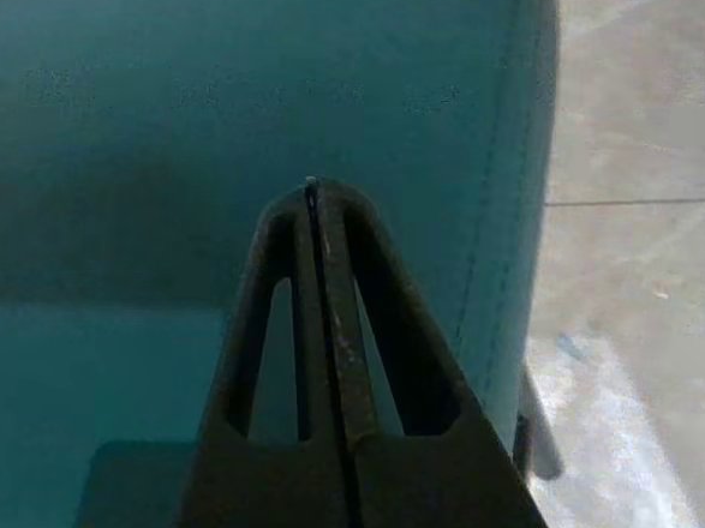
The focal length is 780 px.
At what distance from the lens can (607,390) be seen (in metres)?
0.79

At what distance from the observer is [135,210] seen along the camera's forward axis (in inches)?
6.92

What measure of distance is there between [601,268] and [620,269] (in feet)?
0.06

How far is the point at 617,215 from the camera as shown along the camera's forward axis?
35.32 inches

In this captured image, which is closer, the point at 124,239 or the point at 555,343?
the point at 124,239

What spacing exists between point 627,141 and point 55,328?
889 mm

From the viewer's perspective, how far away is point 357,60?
0.19m

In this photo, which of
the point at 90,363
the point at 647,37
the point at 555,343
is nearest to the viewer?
the point at 90,363

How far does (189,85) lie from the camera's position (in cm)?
19.2

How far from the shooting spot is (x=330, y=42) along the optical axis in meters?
0.19

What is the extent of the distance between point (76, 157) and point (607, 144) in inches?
33.83

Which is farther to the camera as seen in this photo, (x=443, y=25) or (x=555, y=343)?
(x=555, y=343)

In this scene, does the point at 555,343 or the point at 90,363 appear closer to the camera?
the point at 90,363

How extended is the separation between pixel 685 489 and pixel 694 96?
1.571 feet

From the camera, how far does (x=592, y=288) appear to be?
2.791 feet

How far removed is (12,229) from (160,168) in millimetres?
40

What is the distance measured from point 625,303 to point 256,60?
28.12 inches

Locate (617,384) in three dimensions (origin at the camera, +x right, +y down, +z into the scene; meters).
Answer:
(0.253, 0.117, 0.788)

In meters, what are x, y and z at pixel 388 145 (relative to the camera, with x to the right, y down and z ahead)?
(0.007, -0.026, 0.172)

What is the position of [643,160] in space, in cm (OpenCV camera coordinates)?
(33.0, -12.0, 93.1)

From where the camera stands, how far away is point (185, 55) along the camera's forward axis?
0.650ft

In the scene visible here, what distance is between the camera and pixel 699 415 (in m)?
0.75

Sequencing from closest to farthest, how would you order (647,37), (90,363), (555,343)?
1. (90,363)
2. (555,343)
3. (647,37)
